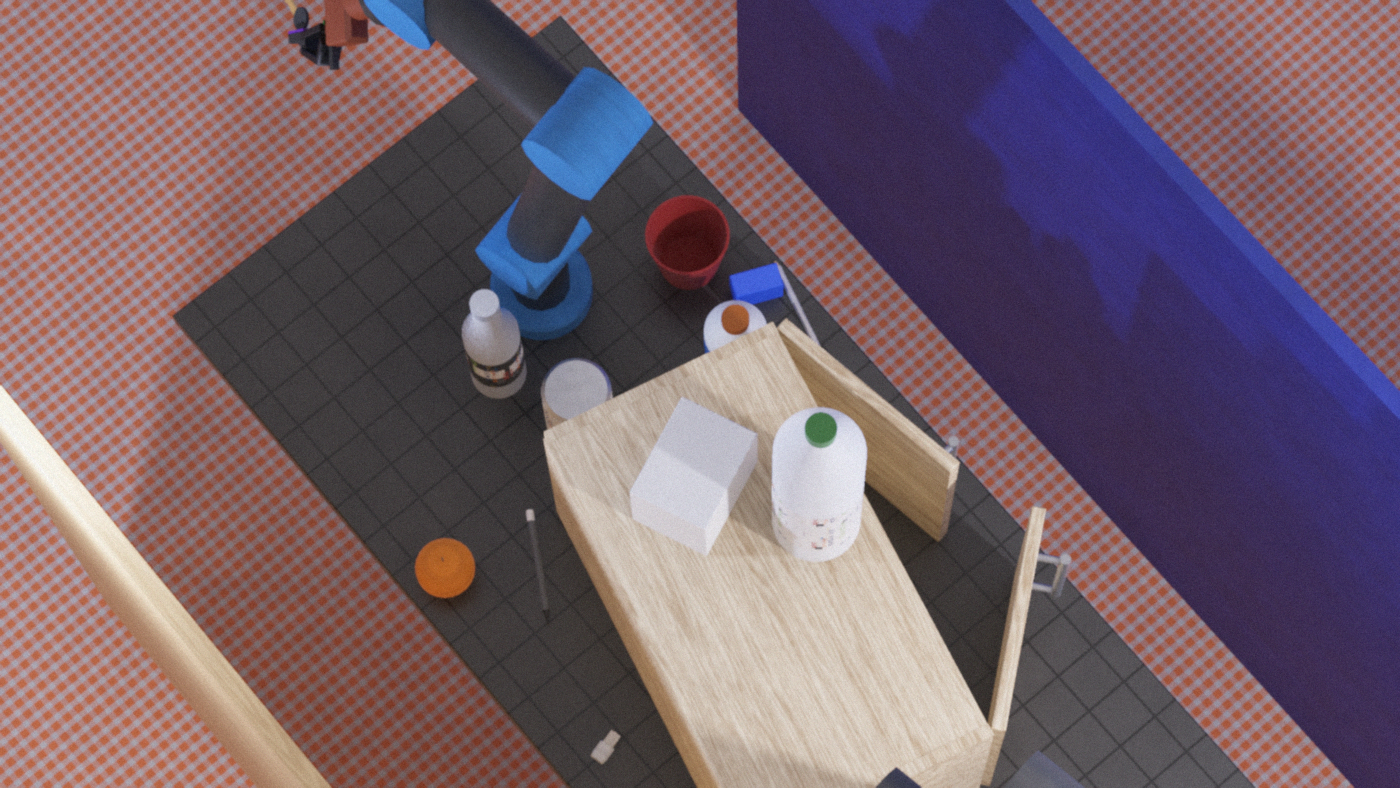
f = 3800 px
Input: What's the spatial distance between the plug located at (605,747) and the spot at pixel (653,495)?
a: 40 centimetres b: 80 centimetres c: 112 centimetres d: 56 centimetres
Output: a
Input: Tell me the distance from the viewpoint to the pen located at (538,564).
a: 195 centimetres b: 833 centimetres c: 1721 centimetres d: 404 centimetres
Output: d
Input: Looking at this photo, is the spot at pixel (854,67) or the key located at (299,15) farther from where the picture was taken?
a: the key located at (299,15) b: the spot at pixel (854,67)
Output: b
